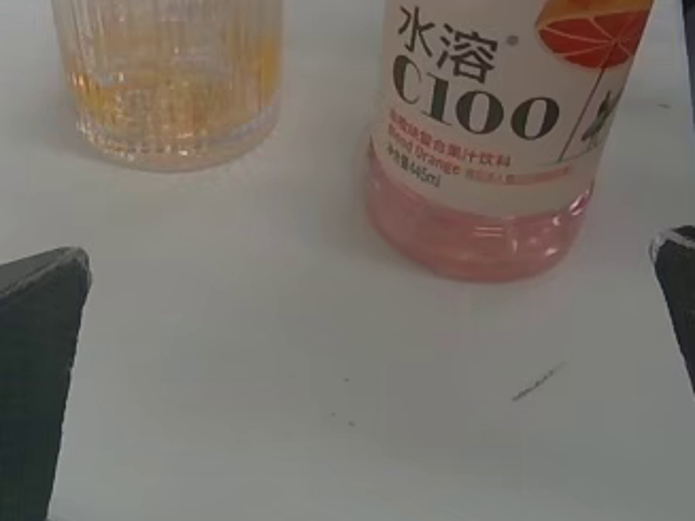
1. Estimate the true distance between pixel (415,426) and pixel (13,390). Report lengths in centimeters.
13.5 cm
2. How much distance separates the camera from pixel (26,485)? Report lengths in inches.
3.3 in
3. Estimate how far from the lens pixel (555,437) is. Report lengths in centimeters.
20.2 cm
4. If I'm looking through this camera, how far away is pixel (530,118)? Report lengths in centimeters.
19.2 cm
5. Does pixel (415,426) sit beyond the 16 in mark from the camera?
No
